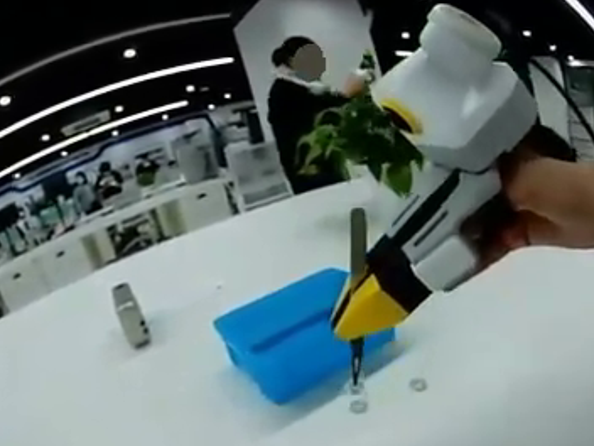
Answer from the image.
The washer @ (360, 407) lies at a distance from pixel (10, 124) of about 5.289 m.
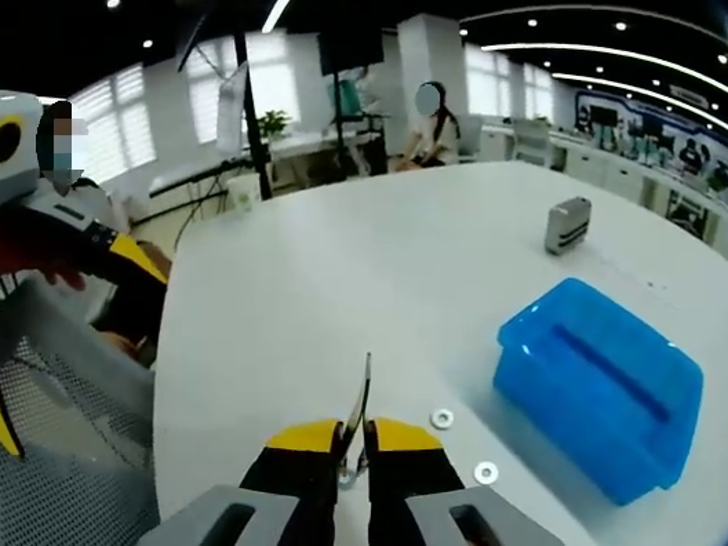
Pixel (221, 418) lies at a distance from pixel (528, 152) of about 3.114 m.
